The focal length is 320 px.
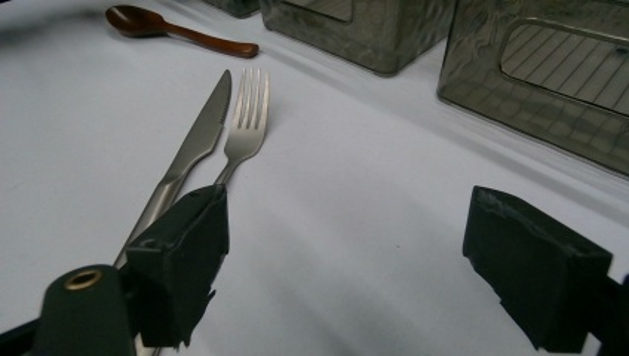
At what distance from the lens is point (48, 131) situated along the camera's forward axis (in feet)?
0.757

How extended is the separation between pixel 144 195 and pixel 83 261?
4.3cm

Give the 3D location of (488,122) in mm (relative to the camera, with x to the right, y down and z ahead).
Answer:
(105, -33, 193)

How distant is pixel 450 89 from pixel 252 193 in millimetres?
139

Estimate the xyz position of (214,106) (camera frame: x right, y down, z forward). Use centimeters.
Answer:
(-7.0, -5.1, 22.7)

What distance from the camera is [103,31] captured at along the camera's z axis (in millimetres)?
339

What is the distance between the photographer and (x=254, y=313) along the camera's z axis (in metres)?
0.130

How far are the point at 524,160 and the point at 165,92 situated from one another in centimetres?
24.6

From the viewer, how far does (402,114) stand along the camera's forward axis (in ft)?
0.666

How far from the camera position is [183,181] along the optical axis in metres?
0.181

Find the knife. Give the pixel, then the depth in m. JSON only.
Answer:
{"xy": [196, 146], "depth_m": 0.200}

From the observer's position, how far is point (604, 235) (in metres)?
0.137

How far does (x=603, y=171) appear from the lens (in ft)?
0.529

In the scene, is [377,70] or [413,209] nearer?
[413,209]

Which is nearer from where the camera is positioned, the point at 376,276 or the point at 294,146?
the point at 376,276

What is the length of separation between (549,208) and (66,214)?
9.80 inches

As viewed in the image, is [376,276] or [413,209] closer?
[376,276]

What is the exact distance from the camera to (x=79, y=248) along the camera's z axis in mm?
160
